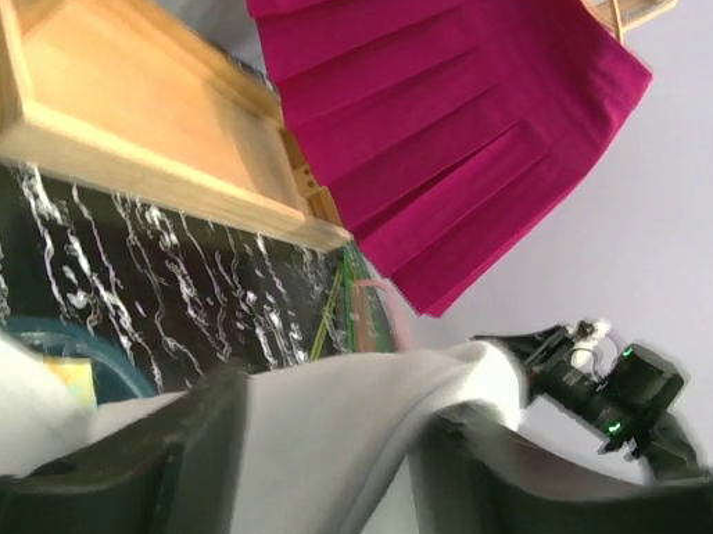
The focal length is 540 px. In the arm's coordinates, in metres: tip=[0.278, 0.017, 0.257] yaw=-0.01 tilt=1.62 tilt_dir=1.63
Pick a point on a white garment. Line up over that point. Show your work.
White garment: pixel (318, 477)
Where the gripper would land: (326, 371)
Offset right in the image ≈ 0.000 m
Offset up in the image ≈ -0.030 m
Image right, in the arm's axes = (cos(yaw), sin(yaw)) = (cos(-0.01), sin(-0.01)) = (1.000, -0.010)
Image up, in the arm's axes = (-sin(yaw), cos(yaw)) = (0.010, 1.000)
Move = offset right * image right + offset up * image up = 0.000 * (1.000, -0.010) + (-0.030) * (0.010, 1.000) = (0.000, -0.030) m
Goal = tip + move = (0.278, 0.017) + (0.000, -0.030) = (0.278, -0.013) m
Distance to move = sqrt(0.000^2 + (-0.030)^2) = 0.030 m
Lined up before moving (within 0.02 m)? 0.030 >= 0.02, so no
